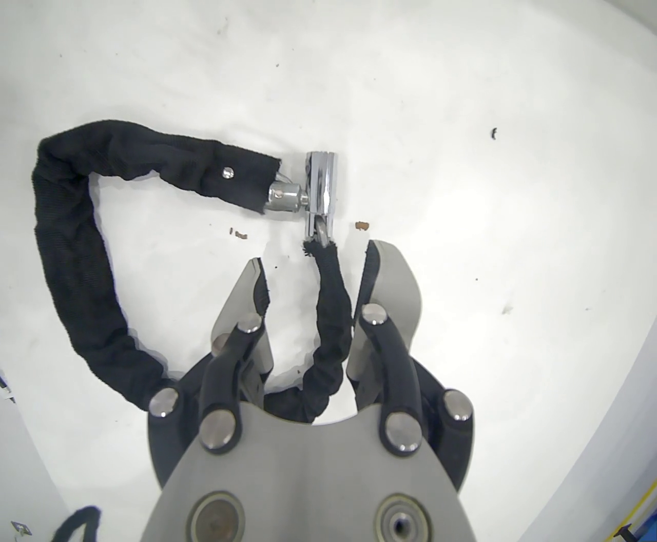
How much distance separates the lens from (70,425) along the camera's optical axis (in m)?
0.203

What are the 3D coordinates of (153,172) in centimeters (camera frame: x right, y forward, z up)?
(-10.0, 14.8, 5.5)

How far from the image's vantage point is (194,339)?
181 mm

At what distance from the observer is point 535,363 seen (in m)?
0.203

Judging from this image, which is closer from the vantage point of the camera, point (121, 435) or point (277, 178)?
point (277, 178)

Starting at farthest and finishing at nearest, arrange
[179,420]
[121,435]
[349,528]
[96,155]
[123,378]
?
[121,435], [123,378], [96,155], [179,420], [349,528]

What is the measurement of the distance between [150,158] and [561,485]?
1.763 ft

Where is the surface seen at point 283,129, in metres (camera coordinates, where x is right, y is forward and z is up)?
(-0.020, 0.143, 0.078)

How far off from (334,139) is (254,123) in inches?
1.87

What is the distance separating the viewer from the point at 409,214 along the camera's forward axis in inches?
6.31

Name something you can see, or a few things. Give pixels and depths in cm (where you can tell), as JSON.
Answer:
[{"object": "small brown crumb", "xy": [362, 226], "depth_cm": 16.1}, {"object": "fabric-sleeved chain", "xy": [72, 248]}, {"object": "lock cylinder", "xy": [321, 185], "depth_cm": 14.1}]

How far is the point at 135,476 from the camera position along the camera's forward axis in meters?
0.222

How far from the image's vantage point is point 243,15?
0.411ft

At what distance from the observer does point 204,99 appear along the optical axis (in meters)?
0.137

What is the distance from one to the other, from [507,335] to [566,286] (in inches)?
2.39

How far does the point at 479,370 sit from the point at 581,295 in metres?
0.104

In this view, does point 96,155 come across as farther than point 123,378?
No

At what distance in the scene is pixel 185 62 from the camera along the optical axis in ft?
0.429
